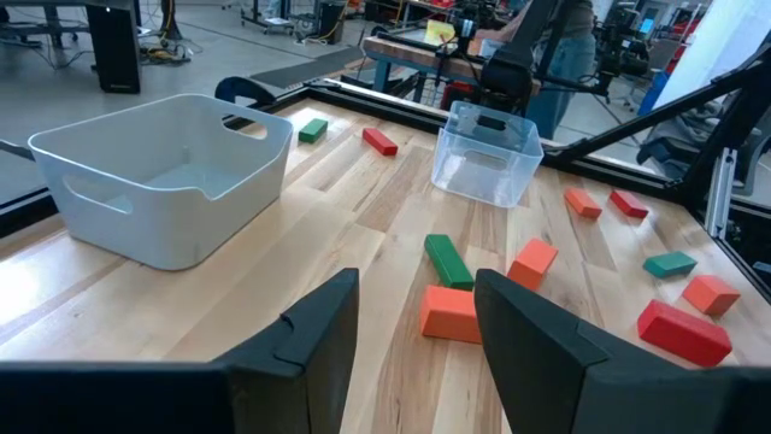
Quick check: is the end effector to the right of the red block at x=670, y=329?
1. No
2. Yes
1
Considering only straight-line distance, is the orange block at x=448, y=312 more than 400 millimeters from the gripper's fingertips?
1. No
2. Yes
1
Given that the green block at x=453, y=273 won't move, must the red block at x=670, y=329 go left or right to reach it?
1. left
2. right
1
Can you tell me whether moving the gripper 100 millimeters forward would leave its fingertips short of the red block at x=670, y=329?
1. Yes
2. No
1
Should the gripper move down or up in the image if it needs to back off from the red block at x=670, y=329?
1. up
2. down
1
